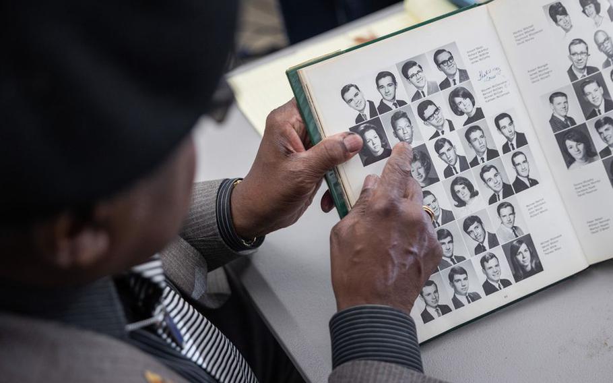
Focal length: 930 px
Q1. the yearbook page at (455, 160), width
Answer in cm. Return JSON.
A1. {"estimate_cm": 18.3}

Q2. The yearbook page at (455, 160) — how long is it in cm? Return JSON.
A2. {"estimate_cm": 27.0}

